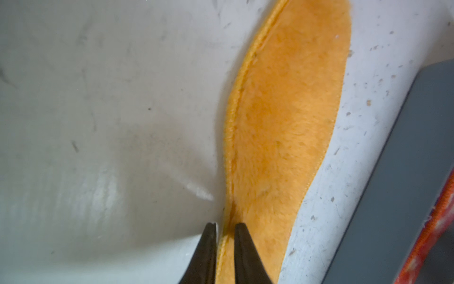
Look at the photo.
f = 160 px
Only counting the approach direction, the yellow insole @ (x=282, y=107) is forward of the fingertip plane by 3.0 cm.
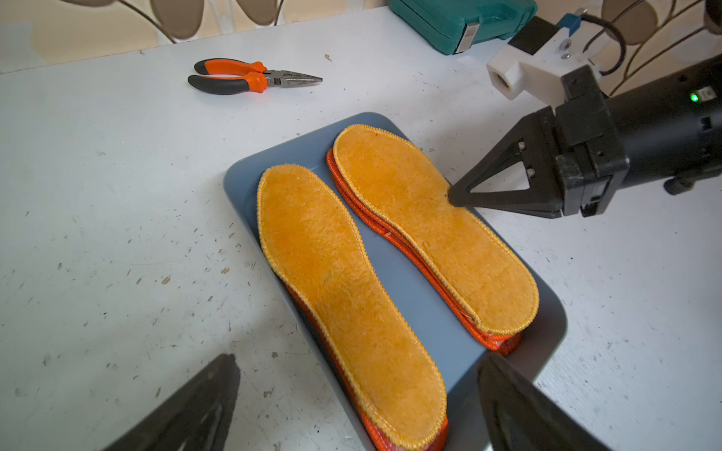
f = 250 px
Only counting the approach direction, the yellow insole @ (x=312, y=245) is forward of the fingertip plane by 11.9 cm.
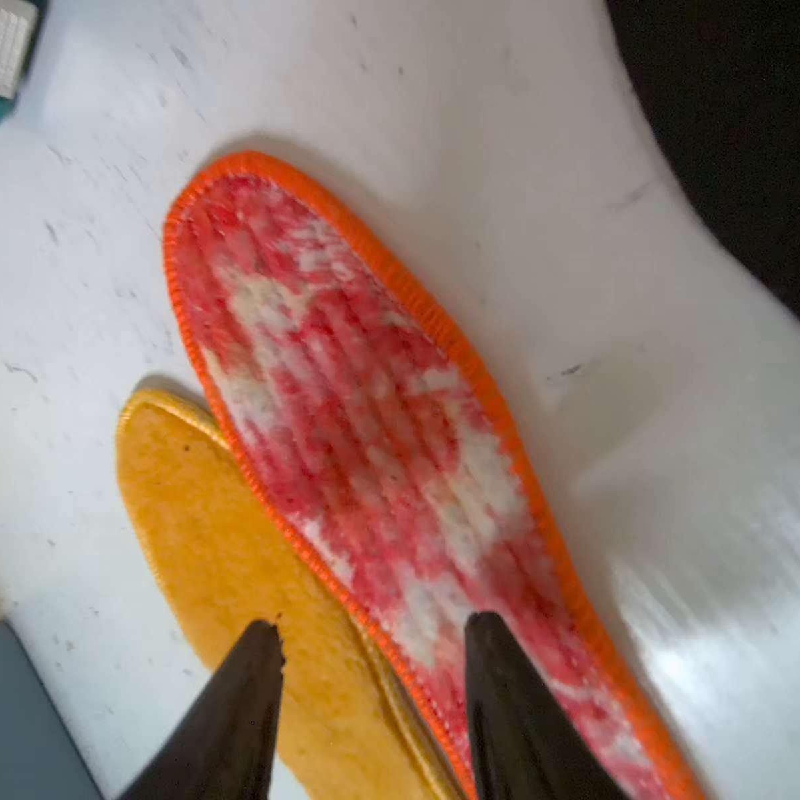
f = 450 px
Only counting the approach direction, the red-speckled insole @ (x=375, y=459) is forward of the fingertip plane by 3.1 cm.
